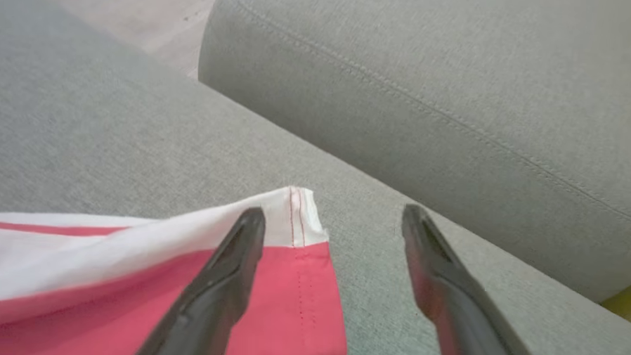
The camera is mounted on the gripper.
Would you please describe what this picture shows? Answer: Two dark gripper fingers are seen close up over a grey upholstered surface, with a piece of cloth lying on it and a padded grey cushion or bolster behind.
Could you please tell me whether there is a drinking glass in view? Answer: No, there is no drinking glass in view.
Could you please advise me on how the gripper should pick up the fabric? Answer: Pinch the cloth gently by its raised corner and lift it slowly so that it doesn't slip out.
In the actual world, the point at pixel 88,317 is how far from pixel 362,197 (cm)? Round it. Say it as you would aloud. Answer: Fifteen centimetres.
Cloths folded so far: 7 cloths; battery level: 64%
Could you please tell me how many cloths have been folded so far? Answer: So far, 7 cloths have been folded.
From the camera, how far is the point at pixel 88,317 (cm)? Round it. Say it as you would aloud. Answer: Thirteen centimetres.
